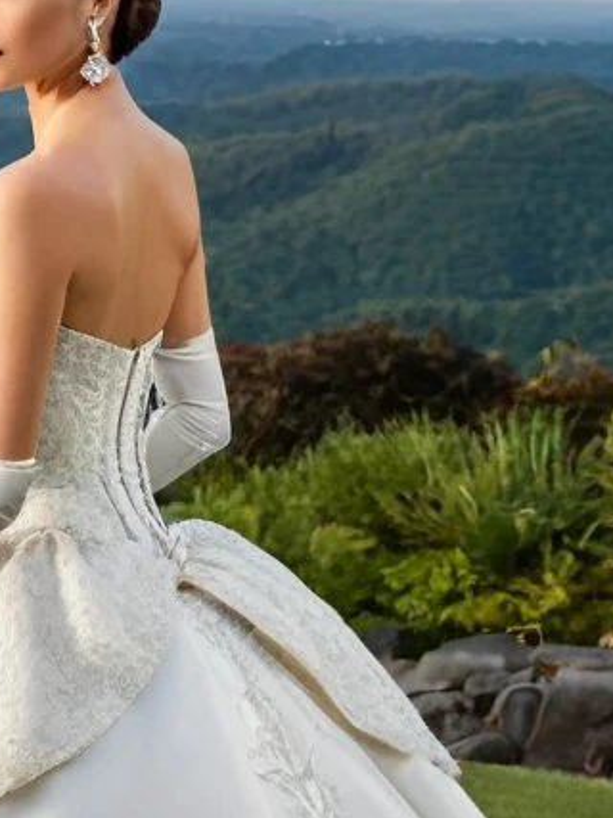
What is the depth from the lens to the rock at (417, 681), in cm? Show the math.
Edges: (396, 683), (449, 669)
Real size across the line of sight ≈ 28.2 cm
Apparent size = sqrt((449 - 396)^2 + (683 - 669)^2) = 55 px
Focal length ≈ 2060 px
Depth = focal length * real size / apparent size = 2060 * 28.2 / 55 = 1056.2 cm
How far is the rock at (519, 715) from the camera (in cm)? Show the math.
Edges: (537, 681), (514, 746)
Real size across the line of sight ≈ 33.5 cm
Apparent size = sqrt((537 - 514)^2 + (746 - 681)^2) = 69 px
Depth = focal length * real size / apparent size = 2060 * 33.5 / 69 = 1000.1 cm
